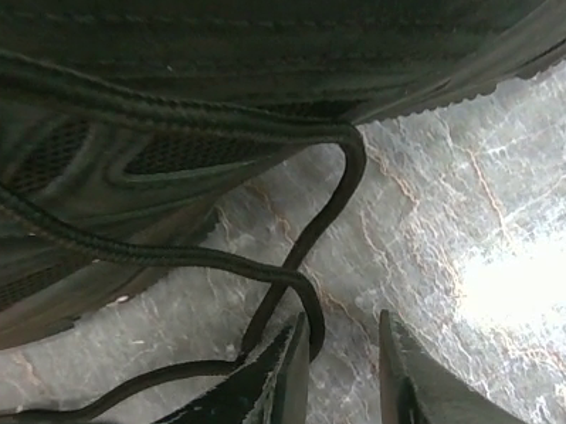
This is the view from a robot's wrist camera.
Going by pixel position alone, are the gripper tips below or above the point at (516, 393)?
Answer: The gripper tips appear above the point at (516, 393) in the image.
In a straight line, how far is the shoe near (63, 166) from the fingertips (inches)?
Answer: About 3.3in straight-line.
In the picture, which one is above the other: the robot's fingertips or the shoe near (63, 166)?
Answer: The shoe near (63, 166) appears above the robot's fingertips in the picture.
